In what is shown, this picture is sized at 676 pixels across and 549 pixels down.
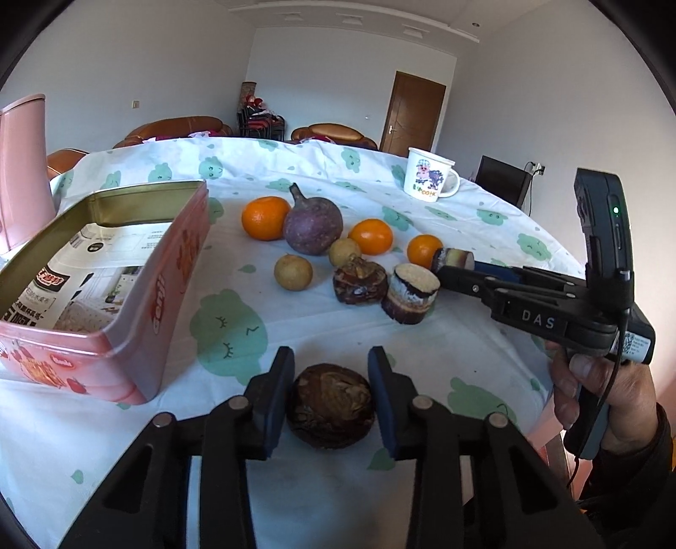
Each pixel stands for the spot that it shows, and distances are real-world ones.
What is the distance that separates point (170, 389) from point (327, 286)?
0.13 metres

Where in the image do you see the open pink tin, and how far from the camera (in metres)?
(127, 304), 0.077 metres

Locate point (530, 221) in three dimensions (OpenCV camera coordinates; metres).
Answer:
(0.386, -0.132, 0.377)

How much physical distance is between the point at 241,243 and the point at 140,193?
0.430 ft

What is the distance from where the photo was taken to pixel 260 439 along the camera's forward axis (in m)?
0.07

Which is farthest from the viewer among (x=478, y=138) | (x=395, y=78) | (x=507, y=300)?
(x=395, y=78)

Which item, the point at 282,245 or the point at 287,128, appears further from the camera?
the point at 287,128

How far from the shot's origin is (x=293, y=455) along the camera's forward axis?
0.09 metres

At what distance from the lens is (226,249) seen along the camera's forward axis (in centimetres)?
20.5

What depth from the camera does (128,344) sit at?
7.5 centimetres

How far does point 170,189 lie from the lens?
8.11 inches

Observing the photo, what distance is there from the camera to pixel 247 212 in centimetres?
21.1

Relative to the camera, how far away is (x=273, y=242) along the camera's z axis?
0.741 feet

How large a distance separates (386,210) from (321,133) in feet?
12.74

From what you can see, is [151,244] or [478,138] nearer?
[151,244]

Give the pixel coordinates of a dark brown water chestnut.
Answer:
[330,408]

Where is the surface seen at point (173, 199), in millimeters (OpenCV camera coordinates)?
(-158, -91, 214)

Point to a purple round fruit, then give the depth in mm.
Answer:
(312, 226), 190 mm

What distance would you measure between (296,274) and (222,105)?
439.9cm

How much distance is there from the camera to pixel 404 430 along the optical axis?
0.224ft
